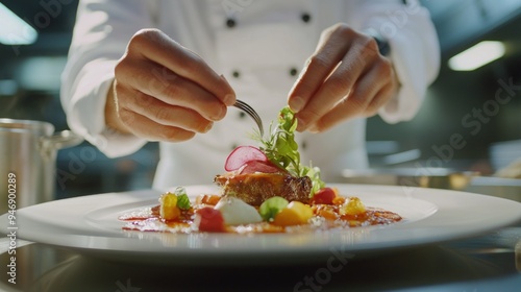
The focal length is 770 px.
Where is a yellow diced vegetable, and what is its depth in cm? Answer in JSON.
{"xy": [293, 215], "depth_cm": 50.2}
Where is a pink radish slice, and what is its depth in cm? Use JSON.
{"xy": [243, 157], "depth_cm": 62.5}
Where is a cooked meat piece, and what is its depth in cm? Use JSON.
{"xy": [265, 187], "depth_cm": 59.9}
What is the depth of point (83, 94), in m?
0.696
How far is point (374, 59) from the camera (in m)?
0.647
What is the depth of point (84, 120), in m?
0.694
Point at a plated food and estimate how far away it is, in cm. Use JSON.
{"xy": [261, 195], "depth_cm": 60.0}
